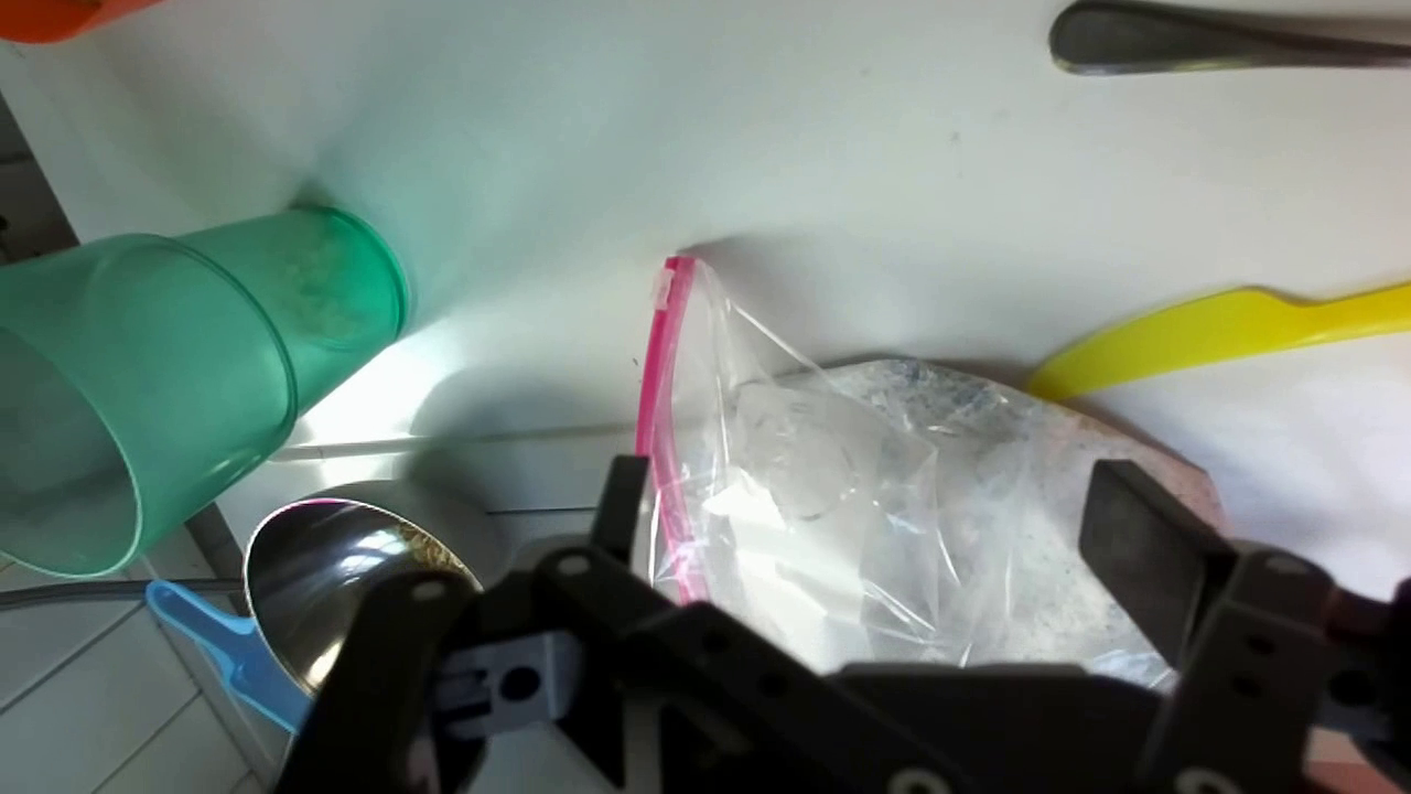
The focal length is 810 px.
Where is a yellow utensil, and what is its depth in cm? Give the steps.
Location: (1234, 332)
Edges: (1211, 295), (1225, 362)
Apparent size = sqrt((1225 - 1211)**2 + (362 - 295)**2) = 68 px
Physical size ~ 2.3 cm
Depth = focal length * physical size / apparent size = 810 * 2.3 / 68 = 27.4 cm
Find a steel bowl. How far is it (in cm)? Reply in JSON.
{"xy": [321, 585], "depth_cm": 35.1}
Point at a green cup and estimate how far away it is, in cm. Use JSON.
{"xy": [221, 342], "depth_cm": 23.7}
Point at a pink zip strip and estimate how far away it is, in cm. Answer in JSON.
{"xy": [660, 365], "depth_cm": 29.1}
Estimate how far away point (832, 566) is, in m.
0.25
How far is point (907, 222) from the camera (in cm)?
26.9
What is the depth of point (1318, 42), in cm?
21.8
